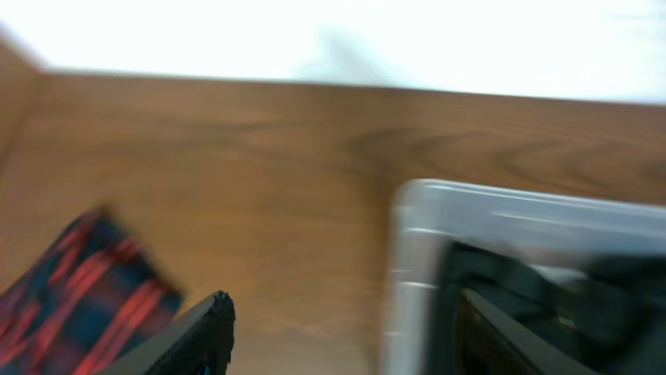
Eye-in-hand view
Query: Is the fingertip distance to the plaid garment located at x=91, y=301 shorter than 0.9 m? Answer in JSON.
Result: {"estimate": true}
